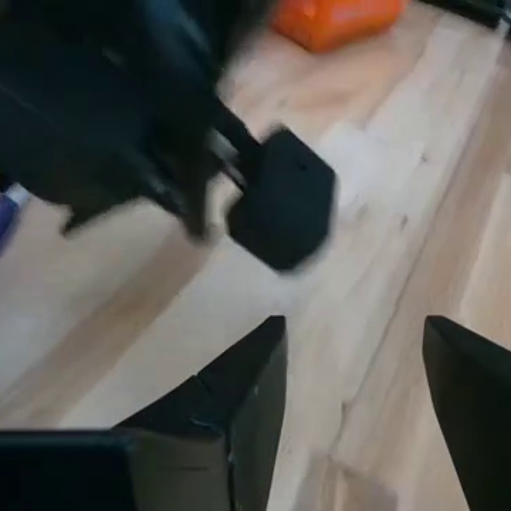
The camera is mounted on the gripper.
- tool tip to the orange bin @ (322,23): 36.6 cm
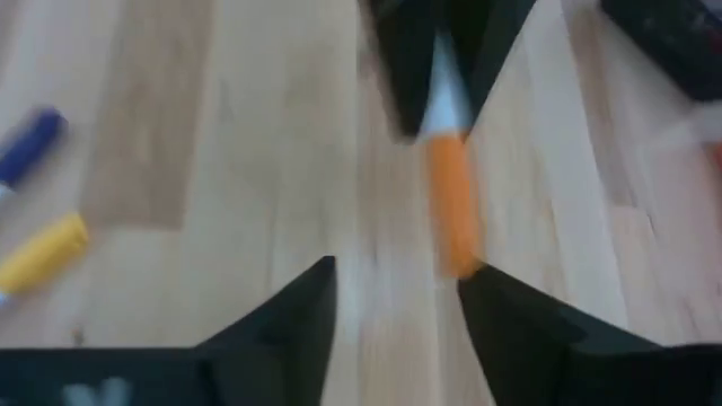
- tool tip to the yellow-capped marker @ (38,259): 14.8 cm
